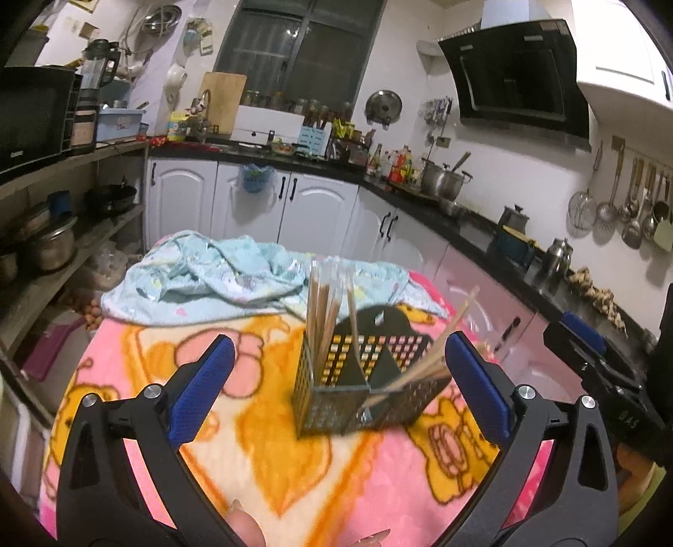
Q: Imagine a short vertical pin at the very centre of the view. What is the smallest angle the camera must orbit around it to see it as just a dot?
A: 63 degrees
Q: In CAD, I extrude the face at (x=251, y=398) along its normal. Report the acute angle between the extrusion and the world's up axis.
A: 0 degrees
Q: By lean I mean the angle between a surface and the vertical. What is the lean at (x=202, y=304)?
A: 87 degrees
